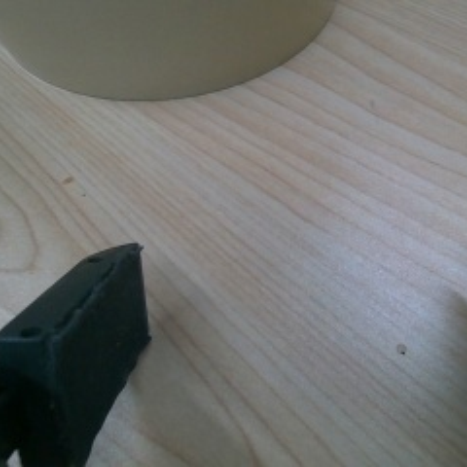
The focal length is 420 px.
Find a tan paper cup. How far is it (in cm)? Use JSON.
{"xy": [115, 49], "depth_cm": 12.0}
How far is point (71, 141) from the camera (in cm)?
13.0
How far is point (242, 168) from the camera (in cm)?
12.4
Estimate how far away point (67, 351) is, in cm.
5.7
